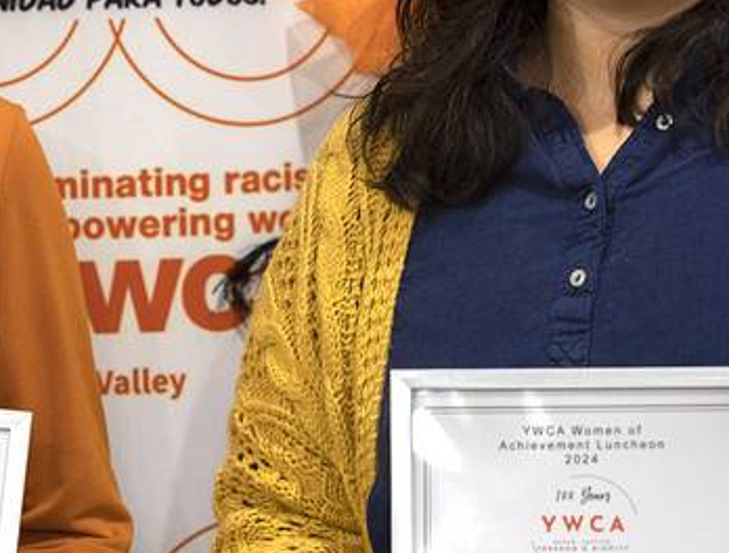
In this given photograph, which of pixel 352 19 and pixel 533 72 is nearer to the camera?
pixel 533 72

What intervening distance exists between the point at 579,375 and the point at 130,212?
1.02 meters

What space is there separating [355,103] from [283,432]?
0.46 metres

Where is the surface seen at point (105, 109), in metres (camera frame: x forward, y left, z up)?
(2.95, 0.37, 0.24)

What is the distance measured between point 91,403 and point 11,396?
0.34 feet

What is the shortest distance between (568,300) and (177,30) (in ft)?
3.07

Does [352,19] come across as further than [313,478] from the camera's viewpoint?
Yes

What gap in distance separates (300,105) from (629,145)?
78 cm

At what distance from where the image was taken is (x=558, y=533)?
2.11m

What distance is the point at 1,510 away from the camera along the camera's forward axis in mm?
2246

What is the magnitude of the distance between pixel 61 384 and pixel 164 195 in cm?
44

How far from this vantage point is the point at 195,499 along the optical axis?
9.81ft

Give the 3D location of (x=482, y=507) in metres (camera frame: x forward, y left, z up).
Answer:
(2.13, -0.12, -0.23)

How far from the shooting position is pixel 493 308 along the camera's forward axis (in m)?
2.28

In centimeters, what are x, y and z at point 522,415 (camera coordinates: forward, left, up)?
(213, -16, -14)

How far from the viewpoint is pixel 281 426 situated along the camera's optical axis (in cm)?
242

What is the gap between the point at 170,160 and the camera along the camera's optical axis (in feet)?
9.72

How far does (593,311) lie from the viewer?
7.31ft

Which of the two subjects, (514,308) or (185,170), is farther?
(185,170)

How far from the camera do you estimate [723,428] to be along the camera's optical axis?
2.10 meters

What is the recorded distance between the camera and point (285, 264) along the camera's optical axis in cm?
250
